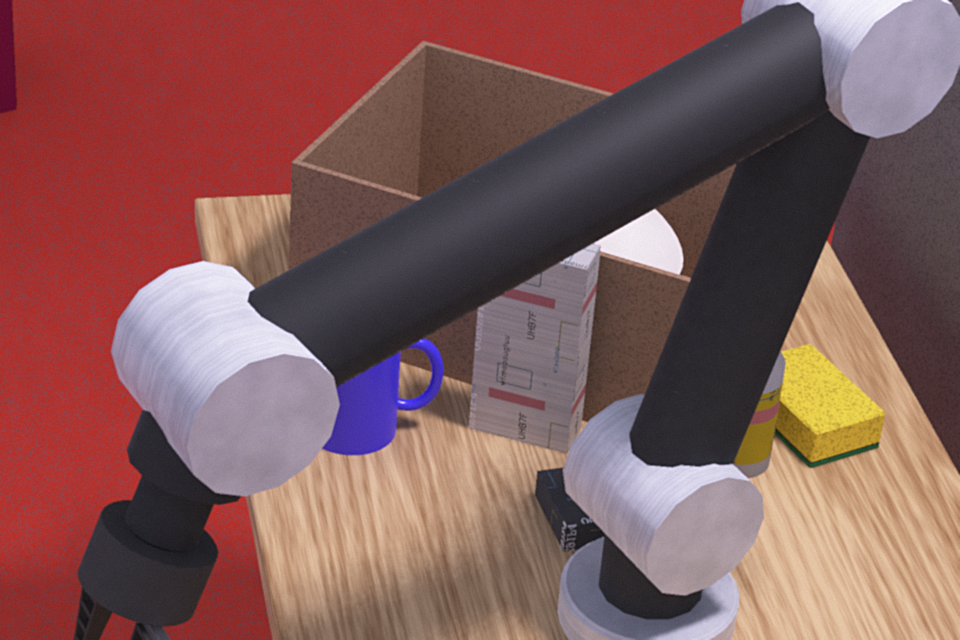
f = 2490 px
[request] Say the depth of the spot at pixel (279, 123).
[reply] 13.0 ft from the camera.
[request] Say the depth of the box at pixel (536, 355).
[reply] 6.8 ft from the camera.
[request] Say the depth of the spot at pixel (129, 483).
[reply] 10.4 ft from the camera.
[request] Say the depth of the sponge at pixel (824, 411).
[reply] 6.9 ft from the camera.
[request] Say the depth of the spot at pixel (797, 430).
[reply] 6.9 ft from the camera.
[request] Say the depth of the spot at pixel (770, 323).
[reply] 5.8 ft from the camera.
[request] Camera distance of the spot at pixel (855, 396)?
[reply] 7.0 ft.
